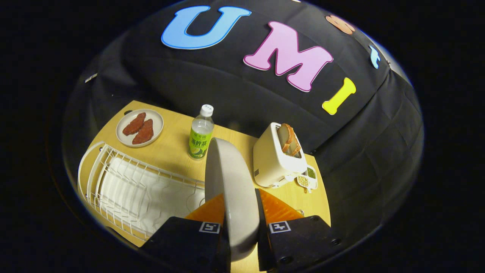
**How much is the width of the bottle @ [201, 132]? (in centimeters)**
Just about 5.5 cm.

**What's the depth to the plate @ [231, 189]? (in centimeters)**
Depth: 9.8 cm.

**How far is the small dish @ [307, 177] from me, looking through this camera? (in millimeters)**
494 mm from the camera.

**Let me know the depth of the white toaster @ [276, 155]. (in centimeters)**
Roughly 32.2 cm.

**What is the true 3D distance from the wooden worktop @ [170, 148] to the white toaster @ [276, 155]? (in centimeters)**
Around 33.4 cm.

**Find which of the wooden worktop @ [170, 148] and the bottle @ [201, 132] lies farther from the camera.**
The more distant is the wooden worktop.

